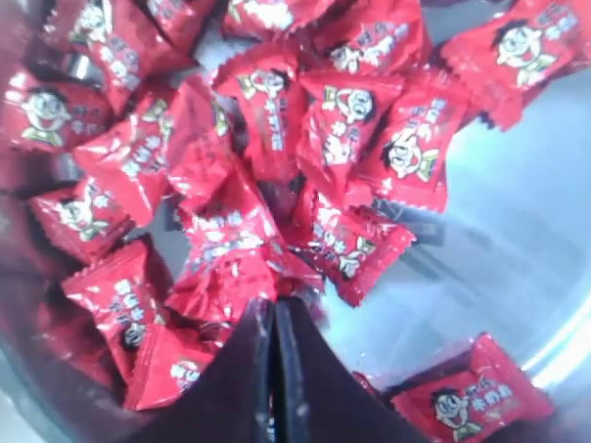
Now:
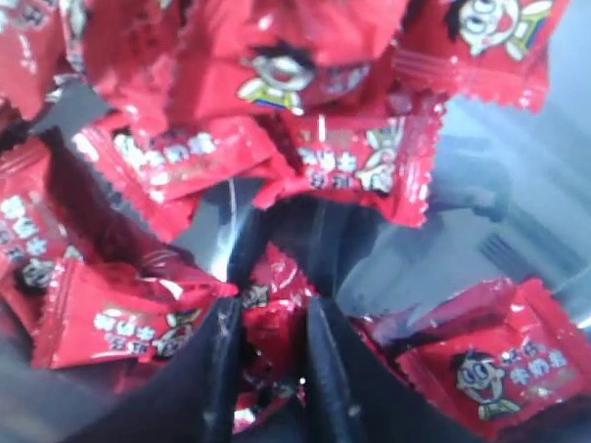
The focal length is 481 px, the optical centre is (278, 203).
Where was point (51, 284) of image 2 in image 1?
[142, 343]
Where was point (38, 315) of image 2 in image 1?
[132, 366]
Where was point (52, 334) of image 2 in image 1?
[140, 381]
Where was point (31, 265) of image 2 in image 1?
[132, 328]
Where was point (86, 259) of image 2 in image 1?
[166, 325]
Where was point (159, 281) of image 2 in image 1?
[213, 342]
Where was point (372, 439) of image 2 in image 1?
on the gripper
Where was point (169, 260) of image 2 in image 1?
[223, 327]
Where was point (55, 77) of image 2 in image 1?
[162, 201]
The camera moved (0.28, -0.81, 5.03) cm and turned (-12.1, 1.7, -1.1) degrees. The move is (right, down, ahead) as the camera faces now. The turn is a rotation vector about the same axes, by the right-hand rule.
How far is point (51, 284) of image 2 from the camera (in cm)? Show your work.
Match in image 1: (142, 343)
Lens distortion: small
With the camera's turn undone = (142, 343) rotated by (12.1, -1.7, 1.1) degrees = (130, 236)
Parallax in x = 130 - 51 = 79 px
Pixels from centre = 130 - 278 = -148 px
Depth = (focal length × move right - pixels from centre × move ahead) / parallax = (481 × 0.28 - (-148) × 5.03) / 79 = (134.68 - (-744.44)) / 79 = 879.12 / 79 = 11.1 cm
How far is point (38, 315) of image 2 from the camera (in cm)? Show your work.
Match in image 1: (132, 366)
Lens distortion: small
With the camera's turn undone = (132, 366) rotated by (12.1, -1.7, 1.1) degrees = (121, 257)
Parallax in x = 121 - 38 = 83 px
Pixels from centre = 121 - 278 = -157 px
Depth = (focal length × move right - pixels from centre × move ahead) / parallax = (481 × 0.28 - (-157) × 5.03) / 83 = (134.68 - (-789.71)) / 83 = 924.39 / 83 = 11.1 cm
